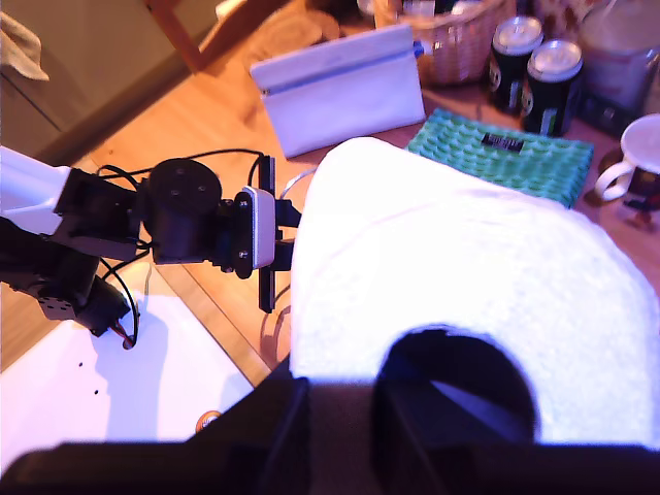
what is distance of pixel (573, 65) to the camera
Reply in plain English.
The distance from the camera to pixel (573, 65) is 53.9 cm.
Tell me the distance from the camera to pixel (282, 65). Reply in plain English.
Along the camera's viewing axis, pixel (282, 65) is 62.0 cm out.
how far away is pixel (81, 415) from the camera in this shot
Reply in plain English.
The photo places pixel (81, 415) at a depth of 58.8 cm.
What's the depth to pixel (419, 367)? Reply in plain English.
The distance from the camera to pixel (419, 367) is 10.8 cm.
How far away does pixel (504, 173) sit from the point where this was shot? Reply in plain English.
Pixel (504, 173) lies at roughly 58.9 cm from the camera.
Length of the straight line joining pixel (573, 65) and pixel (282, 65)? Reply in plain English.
Between pixel (573, 65) and pixel (282, 65), the distance is 35.6 cm.
